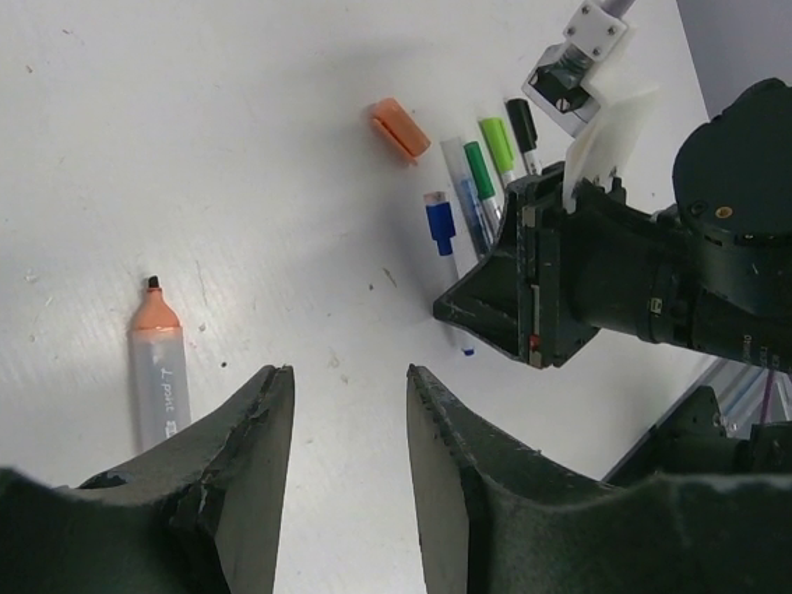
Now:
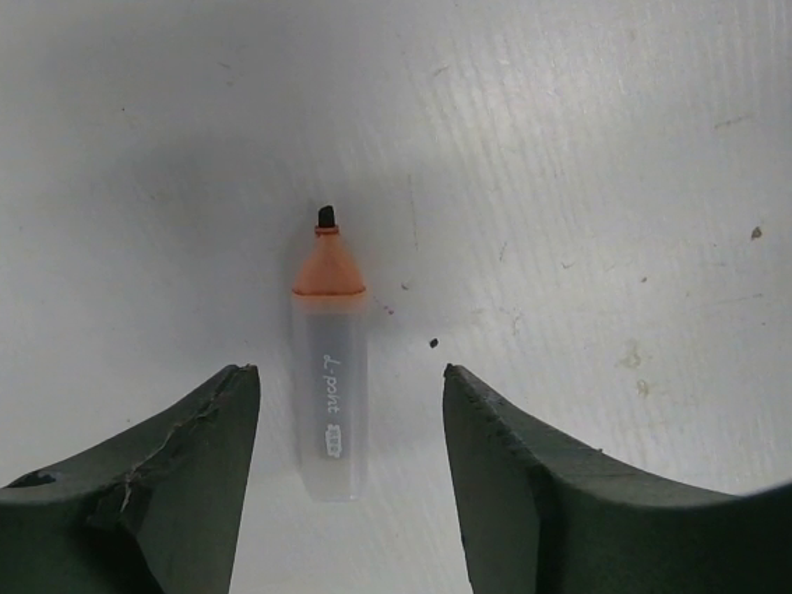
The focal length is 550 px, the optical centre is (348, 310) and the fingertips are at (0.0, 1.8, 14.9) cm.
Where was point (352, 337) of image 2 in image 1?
[178, 356]
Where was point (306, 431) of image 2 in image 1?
[148, 428]
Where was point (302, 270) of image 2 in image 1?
[140, 314]
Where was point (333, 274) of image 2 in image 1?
[162, 315]
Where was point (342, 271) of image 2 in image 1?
[168, 313]
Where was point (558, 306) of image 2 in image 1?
[288, 334]
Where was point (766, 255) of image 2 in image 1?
[377, 298]
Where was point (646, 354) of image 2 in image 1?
[340, 358]
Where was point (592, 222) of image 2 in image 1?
[297, 284]
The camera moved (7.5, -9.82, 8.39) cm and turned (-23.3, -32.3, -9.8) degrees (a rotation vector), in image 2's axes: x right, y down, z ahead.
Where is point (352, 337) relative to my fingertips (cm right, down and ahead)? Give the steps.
Match in image 1: (178, 356)
Lens distortion: small
Corrected for the turn = (178, 356) rotated by (23.3, 32.3, 9.8) degrees = (514, 118)
Shift in y = 118 - 337 = -219 px
Pixels from centre = 118 - 310 = -192 px
Depth = (focal length * move down - pixels from centre * move ahead) / shift = (550 * (-9.82) - (-192) * 8.39) / (-219) = (-5401 - (-1610.88)) / (-219) = -3790.12 / (-219) = 17.3 cm
Right of the camera = (x - centre x) * depth / focal length = (352 - 348) * 17.3 / 550 = 0.1 cm
Down from the camera = (y - centre y) * depth / focal length = (337 - 310) * 17.3 / 550 = 0.8 cm
From the fingertips = (right, down, depth) - fingertips = (0.1, 0.8, 17.3) - (0.0, 1.8, 14.9) = (0.1, -1.0, 2.4) cm
Between the fingers? no
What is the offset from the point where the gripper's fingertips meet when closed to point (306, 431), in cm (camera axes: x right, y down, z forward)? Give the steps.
Match in image 1: (148, 428)
Lens distortion: small
Corrected for the turn = (148, 428) rotated by (23.3, 32.3, 9.8) degrees = (474, 188)
Shift in y = 188 - 431 = -243 px
Pixels from centre = 188 - 310 = -122 px
Depth = (focal length * move down - pixels from centre * move ahead) / shift = (550 * (-9.82) - (-122) * 8.39) / (-243) = (-5401 - (-1023.58)) / (-243) = -4377.42 / (-243) = 18.0 cm
Right of the camera = (x - centre x) * depth / focal length = (306 - 348) * 18.0 / 550 = -1.4 cm
Down from the camera = (y - centre y) * depth / focal length = (431 - 310) * 18.0 / 550 = 4.0 cm
From the fingertips = (right, down, depth) - fingertips = (-1.4, 4.0, 18.0) - (0.0, 1.8, 14.9) = (-1.4, 2.2, 3.1) cm
Between the fingers? no
